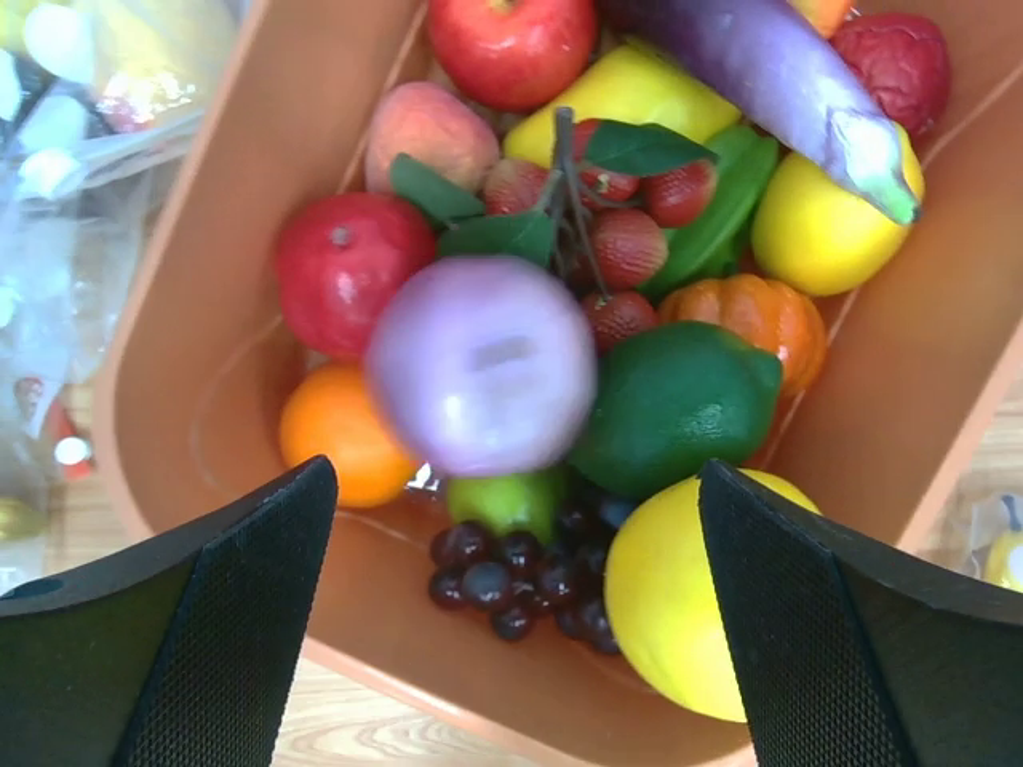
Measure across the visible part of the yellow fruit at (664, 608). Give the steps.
Physical size ≈ 6.4 cm
Opposite edges: (644, 503), (684, 706)
Size in the image = √((684 - 644)² + (706 - 503)²) = 207 px
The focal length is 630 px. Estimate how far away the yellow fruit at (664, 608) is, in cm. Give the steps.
Distance from the camera = focal length · physical size / size in the image = 630 · 6.4 / 207 = 19.5 cm
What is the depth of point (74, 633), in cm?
6.1
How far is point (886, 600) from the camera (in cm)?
7.3
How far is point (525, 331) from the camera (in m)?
0.207
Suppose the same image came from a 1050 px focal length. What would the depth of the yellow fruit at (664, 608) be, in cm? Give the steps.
Distance from the camera = focal length · physical size / size in the image = 1050 · 6.4 / 207 = 32.5 cm
